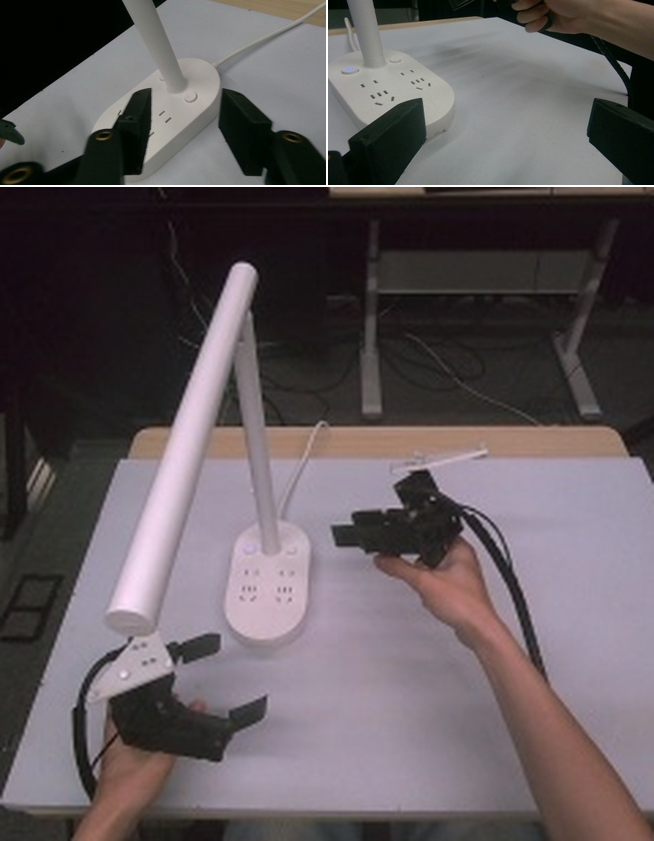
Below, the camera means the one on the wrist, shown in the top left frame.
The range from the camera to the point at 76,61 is 0.501 metres.
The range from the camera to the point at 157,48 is 0.182 metres.
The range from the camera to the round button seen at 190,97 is 0.220 metres.
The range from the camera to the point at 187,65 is 0.256 metres.
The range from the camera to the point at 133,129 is 0.073 metres.
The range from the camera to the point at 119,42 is 0.417 metres.
